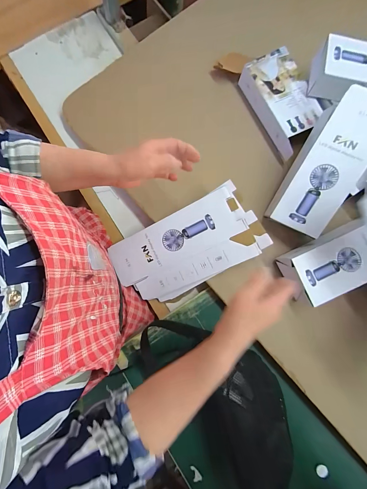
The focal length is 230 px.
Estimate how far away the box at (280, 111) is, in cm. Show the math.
Edge pixels: (242, 69), (292, 154)
True size ~ 21.6 cm
Size in the image = sqrt((292 - 242)**2 + (154 - 69)**2) = 99 px
Distance from the camera = focal length * true size / size in the image = 230 * 21.6 / 99 = 50.2 cm
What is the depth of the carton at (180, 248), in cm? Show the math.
Edge pixels: (123, 285), (253, 212)
True size ~ 30.9 cm
Size in the image = sqrt((253 - 123)**2 + (285 - 212)**2) = 149 px
Distance from the camera = focal length * true size / size in the image = 230 * 30.9 / 149 = 47.7 cm
